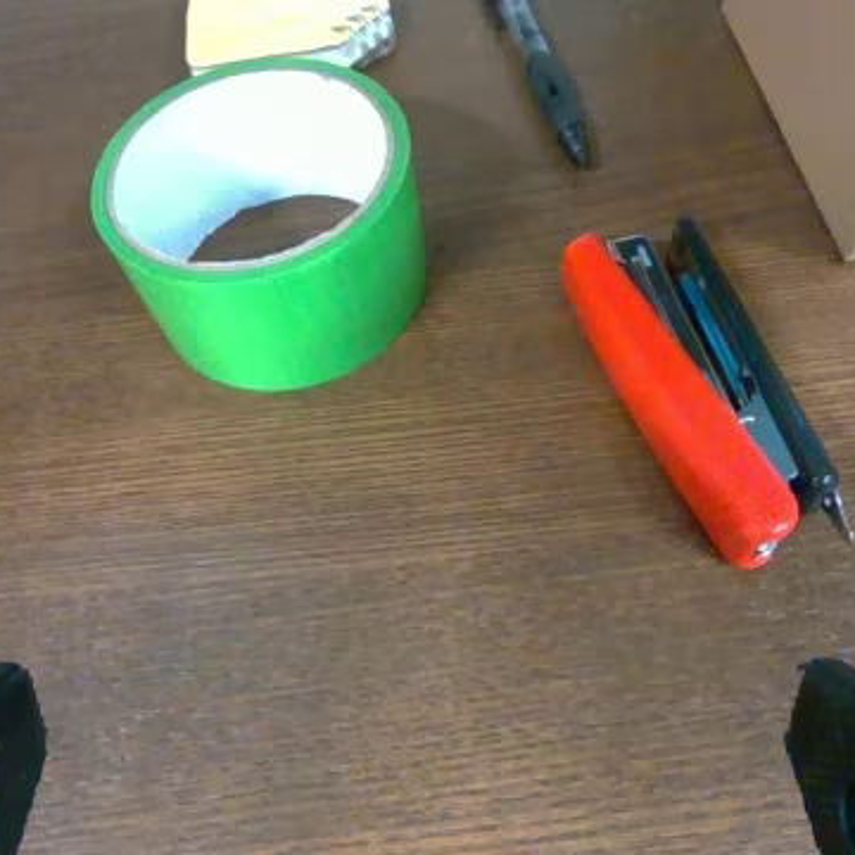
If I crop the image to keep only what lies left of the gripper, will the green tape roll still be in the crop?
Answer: Yes.
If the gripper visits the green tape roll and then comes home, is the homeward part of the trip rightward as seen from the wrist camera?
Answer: Yes.
